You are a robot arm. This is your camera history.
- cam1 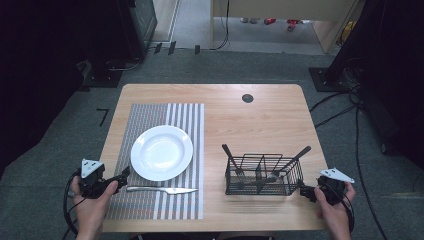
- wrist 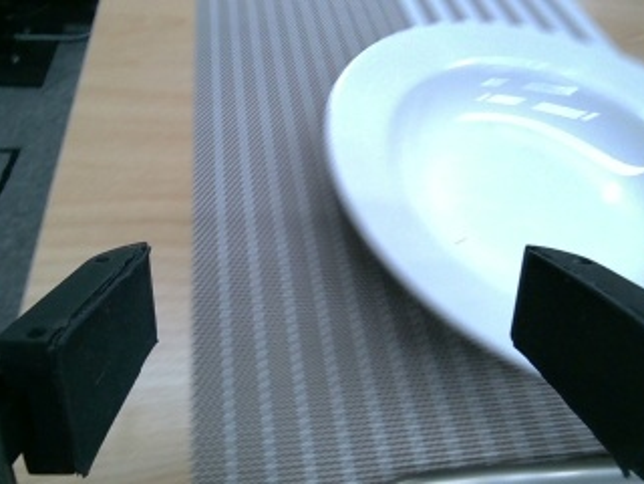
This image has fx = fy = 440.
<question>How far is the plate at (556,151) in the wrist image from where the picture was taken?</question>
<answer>24.1 cm</answer>
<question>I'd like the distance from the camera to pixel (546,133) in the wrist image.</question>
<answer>24.5 cm</answer>
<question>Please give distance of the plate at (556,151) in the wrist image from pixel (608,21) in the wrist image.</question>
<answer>20.0 cm</answer>
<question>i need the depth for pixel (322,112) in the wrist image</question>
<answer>24.6 cm</answer>
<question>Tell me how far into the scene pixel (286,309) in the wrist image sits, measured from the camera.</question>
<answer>17.5 cm</answer>
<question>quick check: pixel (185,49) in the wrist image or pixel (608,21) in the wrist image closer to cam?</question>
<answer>pixel (185,49) in the wrist image</answer>
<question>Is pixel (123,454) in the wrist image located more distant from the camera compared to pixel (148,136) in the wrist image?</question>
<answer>no</answer>
